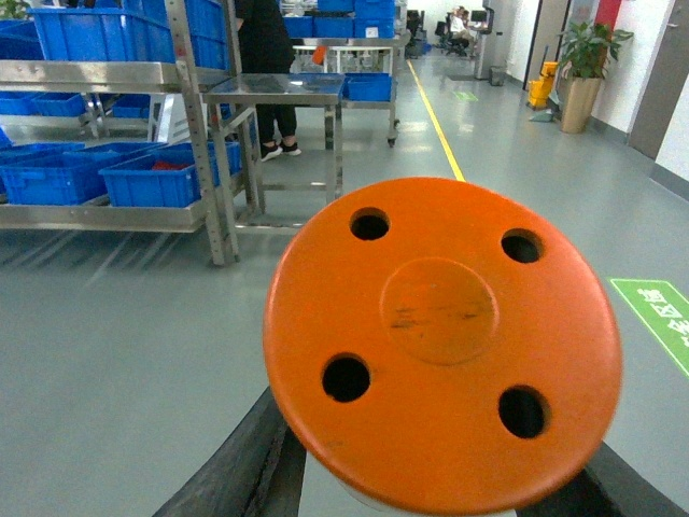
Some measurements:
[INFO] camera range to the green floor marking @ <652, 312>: 1810 mm
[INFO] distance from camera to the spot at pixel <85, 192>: 1902 mm
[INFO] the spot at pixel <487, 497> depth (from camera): 67 mm
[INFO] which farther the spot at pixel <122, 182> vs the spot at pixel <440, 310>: the spot at pixel <122, 182>
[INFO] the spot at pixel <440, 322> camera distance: 78 mm
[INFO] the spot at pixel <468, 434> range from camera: 73 mm
